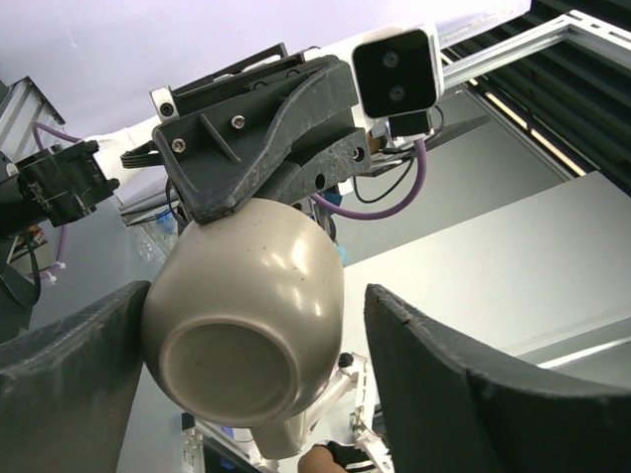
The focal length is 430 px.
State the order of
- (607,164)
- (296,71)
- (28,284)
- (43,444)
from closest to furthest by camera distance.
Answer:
1. (43,444)
2. (296,71)
3. (28,284)
4. (607,164)

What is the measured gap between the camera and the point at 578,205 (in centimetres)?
280.3

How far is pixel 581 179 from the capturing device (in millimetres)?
2900

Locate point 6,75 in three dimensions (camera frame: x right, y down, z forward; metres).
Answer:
(-0.493, -0.258, 0.637)

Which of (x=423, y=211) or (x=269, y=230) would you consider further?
(x=423, y=211)

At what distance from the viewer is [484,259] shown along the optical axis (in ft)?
9.043

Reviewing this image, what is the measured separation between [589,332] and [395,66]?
2633mm

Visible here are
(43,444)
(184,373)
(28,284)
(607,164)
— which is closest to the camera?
(43,444)

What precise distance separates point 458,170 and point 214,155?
328.9 cm

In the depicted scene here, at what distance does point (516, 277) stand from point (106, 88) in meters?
2.515

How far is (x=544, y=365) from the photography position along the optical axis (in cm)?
242.7

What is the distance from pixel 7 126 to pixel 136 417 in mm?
464

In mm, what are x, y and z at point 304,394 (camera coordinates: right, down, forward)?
(-3, 43, 117)

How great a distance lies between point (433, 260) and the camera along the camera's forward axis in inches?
111.62

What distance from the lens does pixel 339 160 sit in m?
0.217

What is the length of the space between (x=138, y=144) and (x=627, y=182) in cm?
306.9

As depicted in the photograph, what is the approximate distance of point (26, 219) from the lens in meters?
0.457

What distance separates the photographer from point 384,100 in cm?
24.8

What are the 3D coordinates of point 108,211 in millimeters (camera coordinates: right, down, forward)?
(-390, -48, 777)

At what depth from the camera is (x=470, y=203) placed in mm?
3059

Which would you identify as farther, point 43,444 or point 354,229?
point 354,229

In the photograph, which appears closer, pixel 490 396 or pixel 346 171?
pixel 490 396

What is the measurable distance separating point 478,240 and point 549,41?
215.7cm
